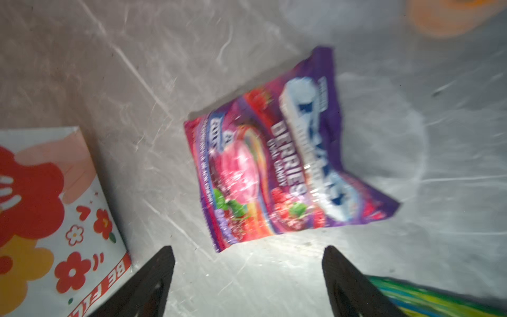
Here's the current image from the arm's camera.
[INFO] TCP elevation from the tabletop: 3.6in
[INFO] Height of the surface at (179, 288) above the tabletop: 0.0in
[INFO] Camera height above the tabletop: 6.8in
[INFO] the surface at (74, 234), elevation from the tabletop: 2.5in
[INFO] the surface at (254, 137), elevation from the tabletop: 1.1in
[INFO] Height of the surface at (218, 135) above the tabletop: 1.0in
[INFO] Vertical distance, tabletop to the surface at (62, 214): 2.7in
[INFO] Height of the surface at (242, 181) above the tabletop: 1.1in
